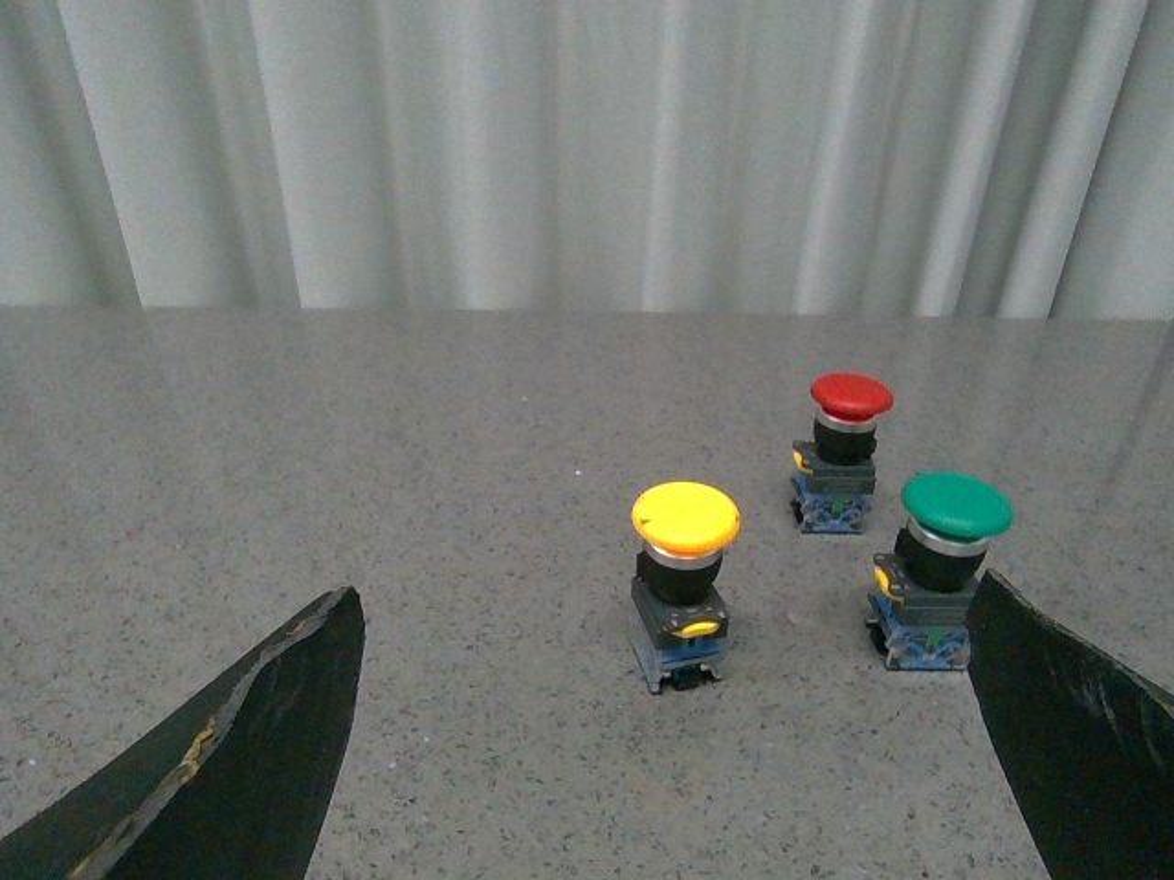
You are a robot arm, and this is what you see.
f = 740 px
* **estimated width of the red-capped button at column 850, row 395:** 1.4 in
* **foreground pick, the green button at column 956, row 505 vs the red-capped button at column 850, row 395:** The green button
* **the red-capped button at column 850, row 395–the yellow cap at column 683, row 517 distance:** 5.3 in
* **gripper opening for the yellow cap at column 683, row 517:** 1.5 in
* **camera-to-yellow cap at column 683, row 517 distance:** 10.2 in
